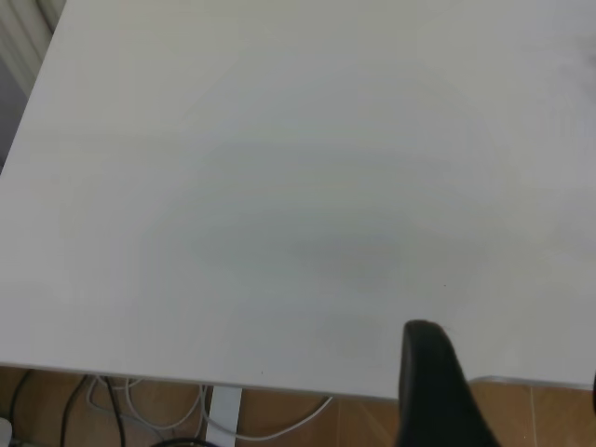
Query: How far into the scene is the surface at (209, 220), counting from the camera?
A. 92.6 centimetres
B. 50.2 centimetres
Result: B
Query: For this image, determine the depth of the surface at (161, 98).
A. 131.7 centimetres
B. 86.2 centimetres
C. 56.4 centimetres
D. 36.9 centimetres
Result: C
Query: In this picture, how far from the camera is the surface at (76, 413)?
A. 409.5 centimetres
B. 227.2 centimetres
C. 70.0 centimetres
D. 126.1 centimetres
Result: D
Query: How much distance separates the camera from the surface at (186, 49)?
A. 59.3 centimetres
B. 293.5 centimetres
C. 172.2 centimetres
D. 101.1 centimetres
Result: A
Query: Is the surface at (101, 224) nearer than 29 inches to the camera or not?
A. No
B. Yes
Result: B
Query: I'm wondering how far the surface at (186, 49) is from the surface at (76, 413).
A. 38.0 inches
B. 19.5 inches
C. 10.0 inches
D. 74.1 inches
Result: A
